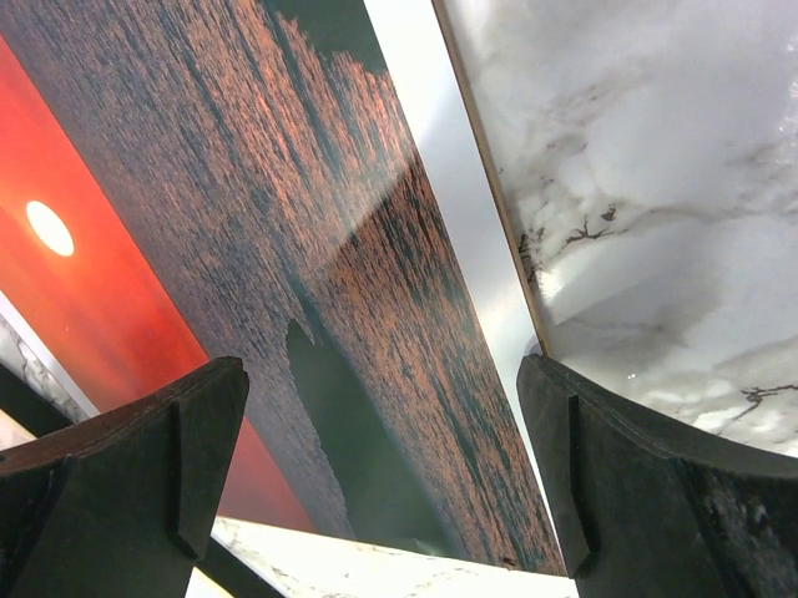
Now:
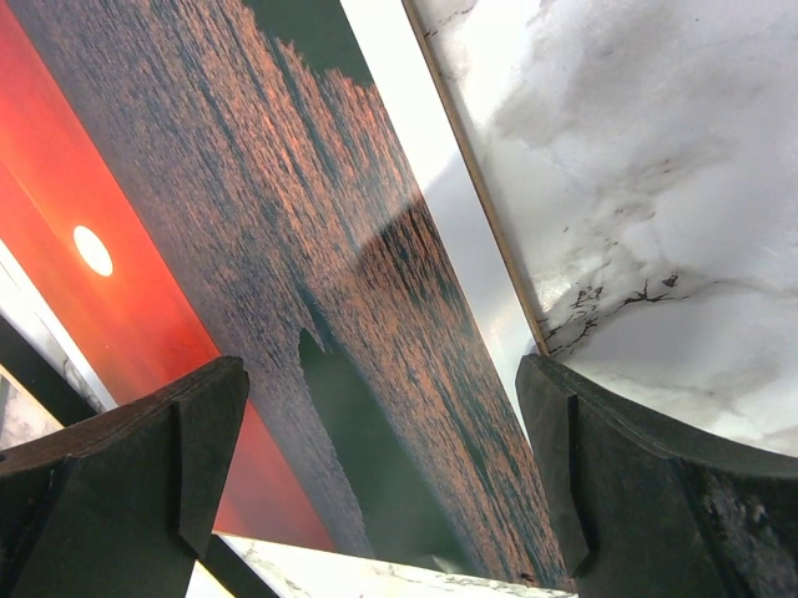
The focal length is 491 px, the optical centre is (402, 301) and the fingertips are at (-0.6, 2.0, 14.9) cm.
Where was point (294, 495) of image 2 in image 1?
[275, 480]
